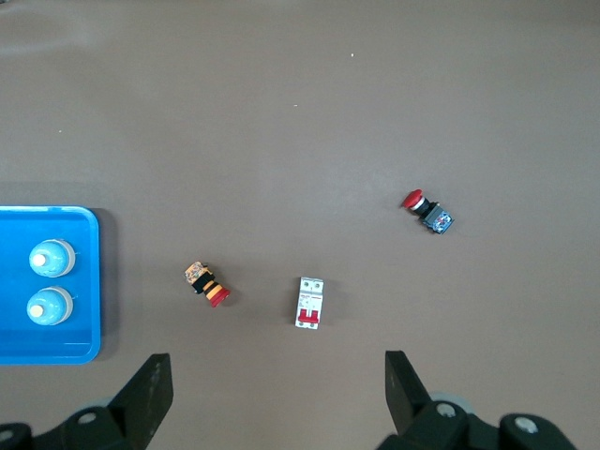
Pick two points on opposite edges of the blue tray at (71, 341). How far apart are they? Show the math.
True span ≈ 26.0 cm
Opposite edges: (50, 206), (50, 364)
Span in the image = 364 − 206 = 158 px
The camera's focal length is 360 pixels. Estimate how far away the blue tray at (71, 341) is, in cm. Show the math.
Depth = focal length × true span ÷ span in the image = 360 × 26.0 ÷ 158 = 59.2 cm
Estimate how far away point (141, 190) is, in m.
0.61
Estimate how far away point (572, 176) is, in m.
0.61
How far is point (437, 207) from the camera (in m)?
0.58
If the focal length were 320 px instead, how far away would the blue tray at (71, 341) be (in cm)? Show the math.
Depth = focal length × true span ÷ span in the image = 320 × 26.0 ÷ 158 = 52.7 cm
